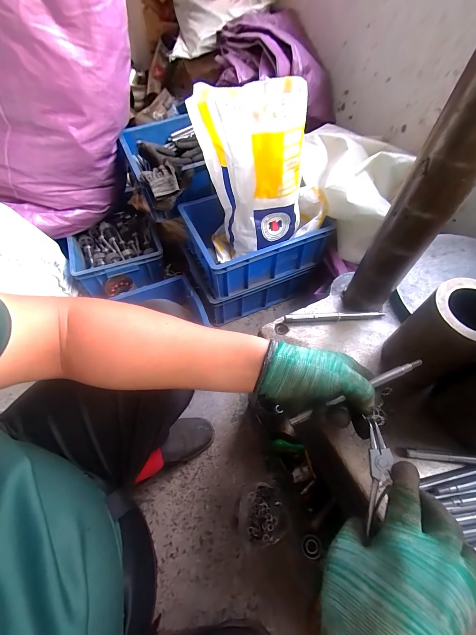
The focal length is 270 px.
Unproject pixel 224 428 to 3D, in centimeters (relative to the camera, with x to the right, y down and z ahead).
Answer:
(-3.8, 32.3, 76.4)

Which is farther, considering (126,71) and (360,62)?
(360,62)

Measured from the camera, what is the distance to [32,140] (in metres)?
0.775

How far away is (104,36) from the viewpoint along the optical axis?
663 mm

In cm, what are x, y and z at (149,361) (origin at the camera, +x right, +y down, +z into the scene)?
(-10.0, 5.2, 31.1)

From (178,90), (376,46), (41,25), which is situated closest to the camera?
(41,25)

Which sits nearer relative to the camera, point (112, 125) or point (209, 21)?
point (112, 125)

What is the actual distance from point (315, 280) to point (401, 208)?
2.023ft

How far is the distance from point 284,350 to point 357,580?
0.198 m

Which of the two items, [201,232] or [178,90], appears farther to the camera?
[178,90]

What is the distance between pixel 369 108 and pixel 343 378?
1.060 m

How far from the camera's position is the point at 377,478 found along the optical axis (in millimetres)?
251

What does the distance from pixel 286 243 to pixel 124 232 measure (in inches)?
24.93

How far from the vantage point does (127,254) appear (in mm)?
1003

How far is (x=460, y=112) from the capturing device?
235 millimetres

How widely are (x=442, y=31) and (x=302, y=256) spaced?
25.29 inches

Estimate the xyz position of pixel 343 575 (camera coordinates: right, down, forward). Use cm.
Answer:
(8.5, 20.9, 20.2)

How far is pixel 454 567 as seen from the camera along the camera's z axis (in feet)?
0.614

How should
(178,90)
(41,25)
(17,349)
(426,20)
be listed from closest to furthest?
(17,349)
(41,25)
(426,20)
(178,90)

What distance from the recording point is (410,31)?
2.531 feet

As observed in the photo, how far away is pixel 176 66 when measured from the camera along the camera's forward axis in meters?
1.103

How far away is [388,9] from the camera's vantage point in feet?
2.546

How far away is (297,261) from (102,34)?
690 mm
